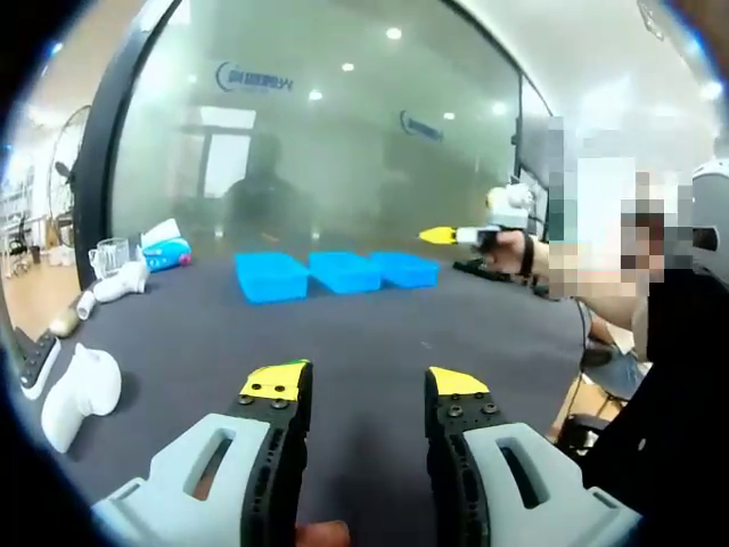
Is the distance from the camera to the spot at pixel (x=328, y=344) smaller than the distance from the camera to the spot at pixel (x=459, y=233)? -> yes
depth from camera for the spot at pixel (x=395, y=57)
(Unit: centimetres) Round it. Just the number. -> 67
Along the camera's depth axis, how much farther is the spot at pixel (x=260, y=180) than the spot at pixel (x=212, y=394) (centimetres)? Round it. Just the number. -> 42
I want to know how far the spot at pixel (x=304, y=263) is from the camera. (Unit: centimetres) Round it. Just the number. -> 70
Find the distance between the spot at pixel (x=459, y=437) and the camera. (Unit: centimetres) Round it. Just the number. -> 5
